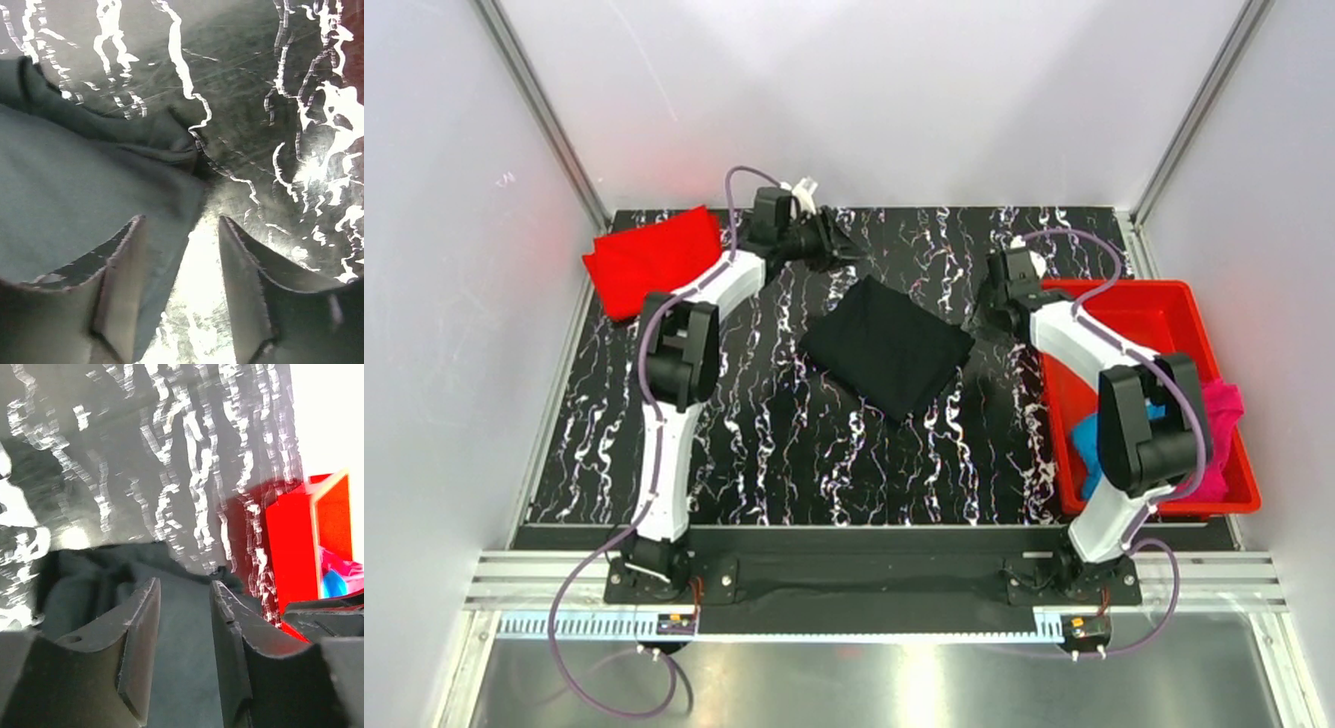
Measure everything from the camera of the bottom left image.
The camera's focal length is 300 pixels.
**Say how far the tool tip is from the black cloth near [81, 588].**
~10.3 cm

